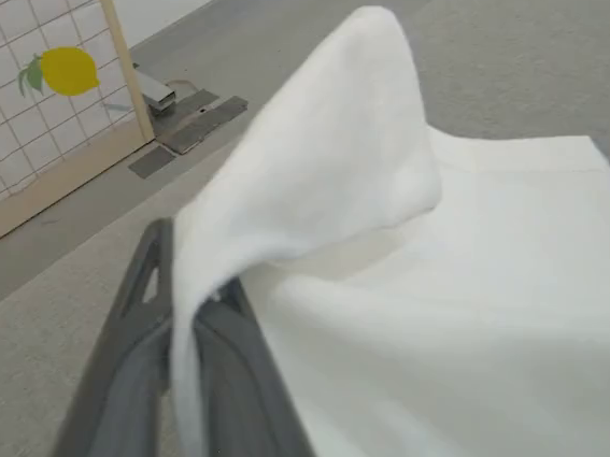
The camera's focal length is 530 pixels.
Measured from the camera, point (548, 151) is eleven inches away.
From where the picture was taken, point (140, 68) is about forty inches away.
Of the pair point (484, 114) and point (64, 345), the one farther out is point (484, 114).
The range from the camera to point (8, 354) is nine inches.
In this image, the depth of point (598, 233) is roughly ten inches.
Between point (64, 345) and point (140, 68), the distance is thirty-six inches.
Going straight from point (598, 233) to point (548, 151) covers two inches.
